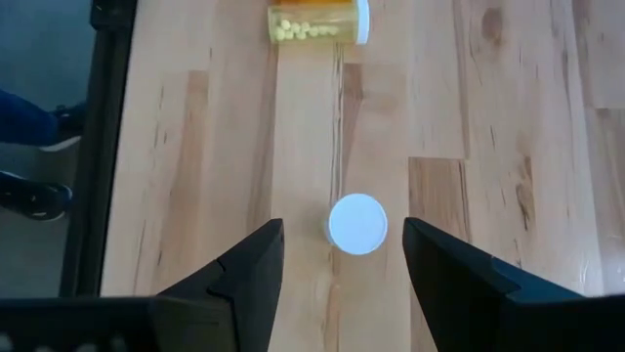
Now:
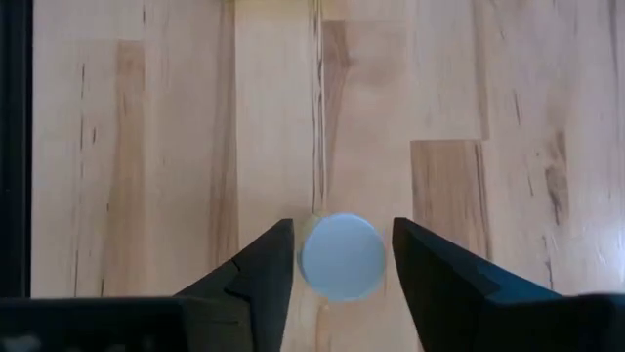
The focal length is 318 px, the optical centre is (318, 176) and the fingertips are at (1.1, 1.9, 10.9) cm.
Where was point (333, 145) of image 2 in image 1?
[348, 157]
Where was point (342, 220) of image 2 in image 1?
[357, 197]
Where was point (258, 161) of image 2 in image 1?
[289, 165]
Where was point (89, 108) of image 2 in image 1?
[164, 116]
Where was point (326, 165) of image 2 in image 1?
[342, 172]
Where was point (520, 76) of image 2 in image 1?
[495, 113]
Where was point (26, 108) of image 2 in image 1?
[118, 114]
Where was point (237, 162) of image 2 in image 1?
[273, 165]
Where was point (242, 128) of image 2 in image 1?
[278, 140]
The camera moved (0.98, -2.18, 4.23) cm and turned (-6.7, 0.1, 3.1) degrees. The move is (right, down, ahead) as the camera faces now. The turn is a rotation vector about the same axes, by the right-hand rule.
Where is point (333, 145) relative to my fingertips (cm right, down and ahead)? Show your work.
Same point in image 1: (348, 157)
Lens distortion: small
With the camera's turn undone = (348, 157) rotated by (6.7, -0.1, -3.1) degrees = (346, 118)
Shift in y = 118 − 145 = -27 px
Pixels from centre = 118 − 176 = -58 px
Depth = (focal length × move down − pixels from centre × move ahead) / shift = (318 × (-2.18) − (-58) × 4.23) / (-27) = (-693.24 − (-245.34)) / (-27) = -447.9 / (-27) = 16.6 cm
Right of the camera = (x − centre x) × depth / focal length = (333 − 318) × 16.6 / 318 = 0.8 cm
Down from the camera = (y − centre y) × depth / focal length = (145 − 176) × 16.6 / 318 = -1.6 cm
Offset = (right, down, depth) − fingertips = (0.8, -1.6, 16.6) − (1.1, 1.9, 10.9) = (-0.3, -3.5, 5.7) cm
Between the fingers? no
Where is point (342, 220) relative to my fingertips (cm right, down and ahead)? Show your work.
Same point in image 1: (357, 197)
Lens distortion: small
With the camera's turn undone = (357, 197) rotated by (6.7, -0.1, -3.1) degrees = (356, 158)
Shift in y = 158 − 220 = -62 px
Pixels from centre = 158 − 176 = -18 px
Depth = (focal length × move down − pixels from centre × move ahead) / shift = (318 × (-2.18) − (-18) × 4.23) / (-62) = (-693.24 − (-76.14)) / (-62) = -617.1 / (-62) = 10.0 cm
Right of the camera = (x − centre x) × depth / focal length = (342 − 318) × 10.0 / 318 = 0.8 cm
Down from the camera = (y − centre y) × depth / focal length = (220 − 176) × 10.0 / 318 = 1.4 cm
Offset = (right, down, depth) − fingertips = (0.8, 1.4, 10.0) − (1.1, 1.9, 10.9) = (-0.3, -0.5, -0.9) cm
Between the fingers? yes
